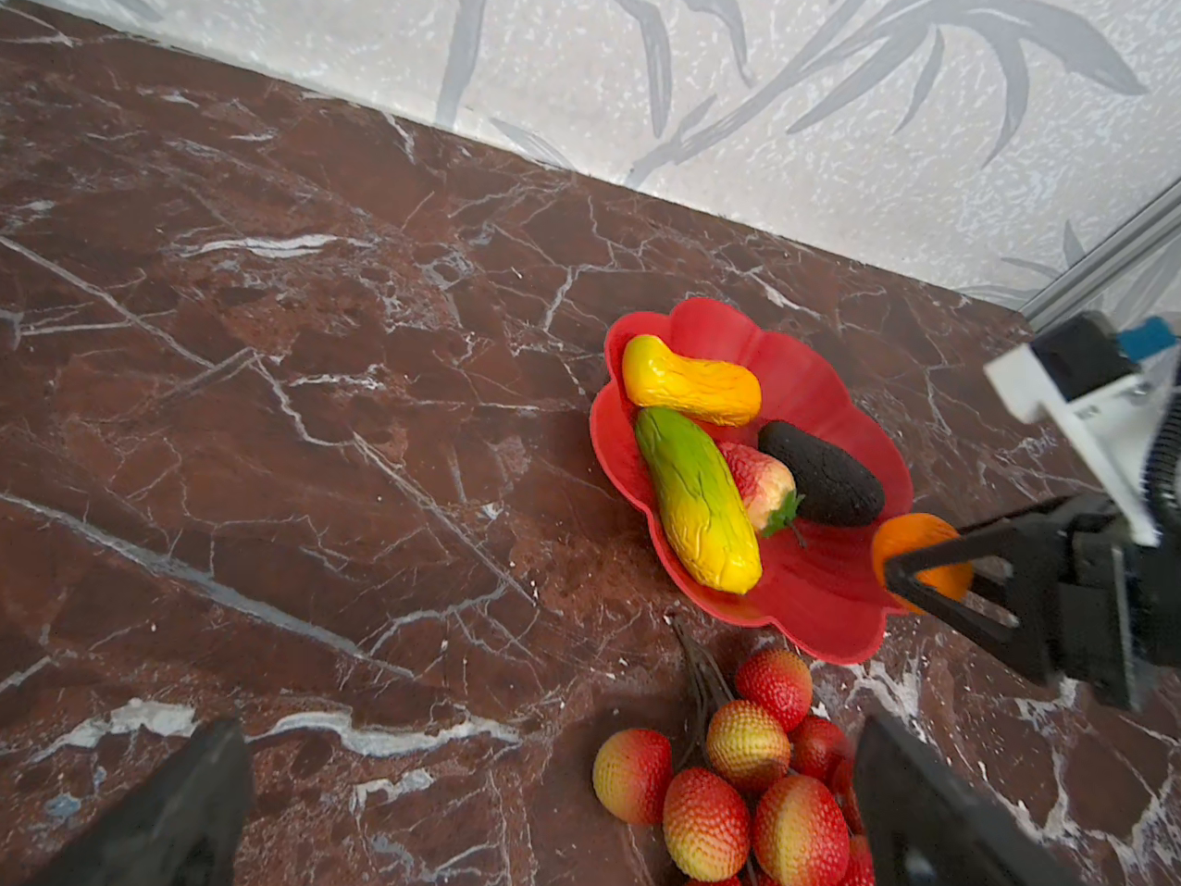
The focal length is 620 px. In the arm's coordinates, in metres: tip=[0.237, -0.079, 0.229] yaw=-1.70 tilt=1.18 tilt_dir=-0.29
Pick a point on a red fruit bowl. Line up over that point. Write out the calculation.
Red fruit bowl: pixel (815, 595)
Going straight down, the gripper lands at: (345, 875)
Offset right in the picture ≈ 0.267 m
Offset up in the picture ≈ 0.141 m
Picture right, in the arm's axes = (cos(yaw), sin(yaw)) = (cos(-1.70), sin(-1.70)) = (-0.129, -0.992)
Picture up, in the arm's axes = (-sin(yaw), cos(yaw)) = (0.992, -0.129)
Move = offset right × picture right + offset up × picture up = 0.267 × (-0.129, -0.992) + 0.141 × (0.992, -0.129) = (0.105, -0.283) m
Target = tip + move = (0.237, -0.079) + (0.105, -0.283) = (0.342, -0.362) m
Length of the move = √(0.105² + (-0.283)²) = 0.302 m
Lined up to begin with (within 0.02 m)? 0.302 ≥ 0.02, so no
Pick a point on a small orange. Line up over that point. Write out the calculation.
Small orange: pixel (914, 530)
Going straight down, the gripper lands at: (345, 875)
Offset right in the picture ≈ 0.261 m
Offset up in the picture ≈ 0.141 m
Picture right, in the arm's axes = (cos(yaw), sin(yaw)) = (cos(-1.70), sin(-1.70)) = (-0.129, -0.992)
Picture up, in the arm's axes = (-sin(yaw), cos(yaw)) = (0.992, -0.129)
Move = offset right × picture right + offset up × picture up = 0.261 × (-0.129, -0.992) + 0.141 × (0.992, -0.129) = (0.106, -0.277) m
Target = tip + move = (0.237, -0.079) + (0.106, -0.277) = (0.343, -0.356) m
Length of the move = √(0.106² + (-0.277)²) = 0.297 m
Lined up to begin with (within 0.02 m)? 0.297 ≥ 0.02, so no
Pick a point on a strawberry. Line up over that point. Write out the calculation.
Strawberry: pixel (760, 476)
Going straight down, the gripper lands at: (345, 875)
Offset right in the picture ≈ 0.219 m
Offset up in the picture ≈ 0.199 m
Picture right, in the arm's axes = (cos(yaw), sin(yaw)) = (cos(-1.70), sin(-1.70)) = (-0.129, -0.992)
Picture up, in the arm's axes = (-sin(yaw), cos(yaw)) = (0.992, -0.129)
Move = offset right × picture right + offset up × picture up = 0.219 × (-0.129, -0.992) + 0.199 × (0.992, -0.129) = (0.169, -0.243) m
Target = tip + move = (0.237, -0.079) + (0.169, -0.243) = (0.406, -0.322) m
Length of the move = √(0.169² + (-0.243)²) = 0.296 m
Lined up to begin with (within 0.02 m)? 0.296 ≥ 0.02, so no
